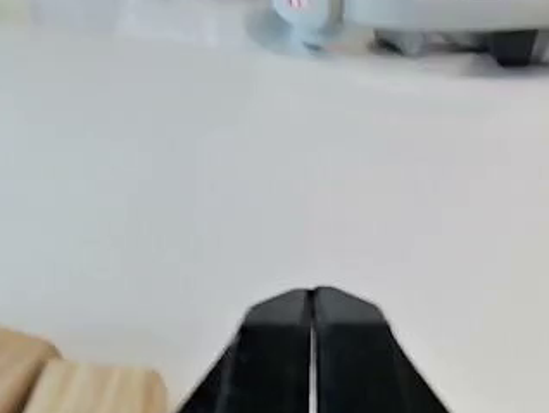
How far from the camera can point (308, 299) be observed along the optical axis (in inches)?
3.46

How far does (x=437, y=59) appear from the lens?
464mm

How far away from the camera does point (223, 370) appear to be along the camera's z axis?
69mm

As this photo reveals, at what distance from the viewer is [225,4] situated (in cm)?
54.5

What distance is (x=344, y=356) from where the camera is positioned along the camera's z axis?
0.233ft

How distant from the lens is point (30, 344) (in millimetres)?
166

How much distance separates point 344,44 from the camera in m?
0.48

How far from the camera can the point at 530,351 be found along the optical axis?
200mm

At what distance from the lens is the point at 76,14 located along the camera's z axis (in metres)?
0.48
